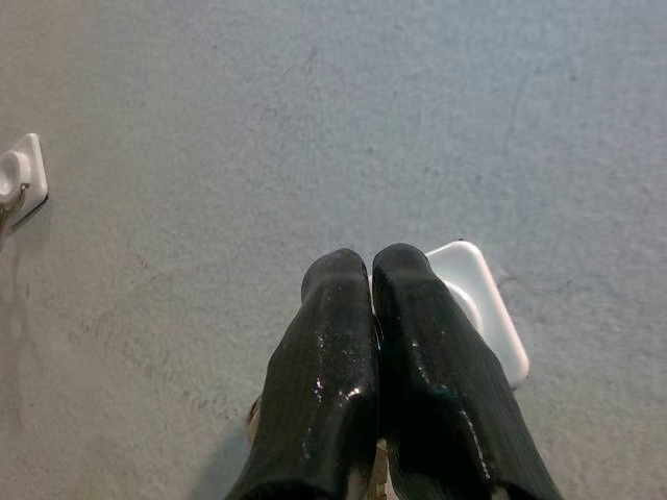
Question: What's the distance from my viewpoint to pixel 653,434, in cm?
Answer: Looks like 10.1 cm.

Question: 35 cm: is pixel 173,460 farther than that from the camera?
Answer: no

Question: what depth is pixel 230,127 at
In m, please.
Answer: Close to 0.184 m.

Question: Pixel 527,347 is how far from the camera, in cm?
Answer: It's about 11.5 cm away.

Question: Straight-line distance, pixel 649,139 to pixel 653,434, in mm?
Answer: Approximately 74 mm.

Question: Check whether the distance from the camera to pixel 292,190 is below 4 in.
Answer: no

